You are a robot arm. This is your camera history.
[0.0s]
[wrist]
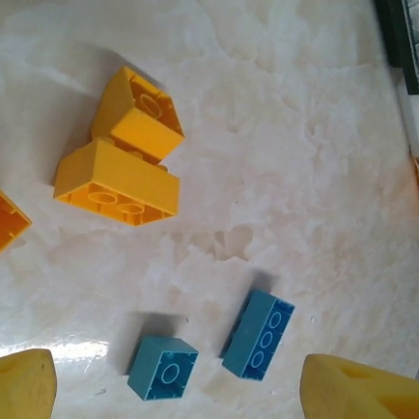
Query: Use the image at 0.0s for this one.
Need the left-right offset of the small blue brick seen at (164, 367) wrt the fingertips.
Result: 8mm to the left
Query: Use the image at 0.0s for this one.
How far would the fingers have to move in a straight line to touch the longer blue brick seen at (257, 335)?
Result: 192mm
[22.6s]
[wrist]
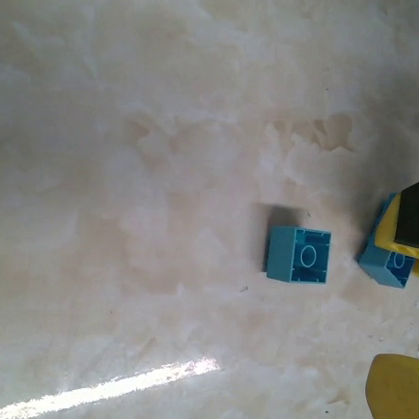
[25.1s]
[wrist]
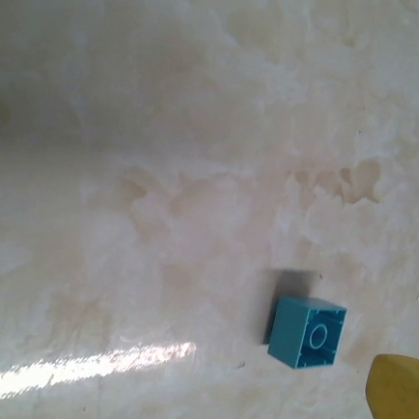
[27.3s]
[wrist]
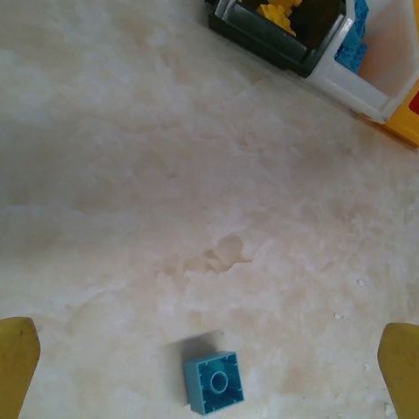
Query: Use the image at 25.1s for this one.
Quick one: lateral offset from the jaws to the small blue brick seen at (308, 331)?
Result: 65mm to the right
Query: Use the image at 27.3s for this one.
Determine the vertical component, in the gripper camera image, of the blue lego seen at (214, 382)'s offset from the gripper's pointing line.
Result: 129mm down
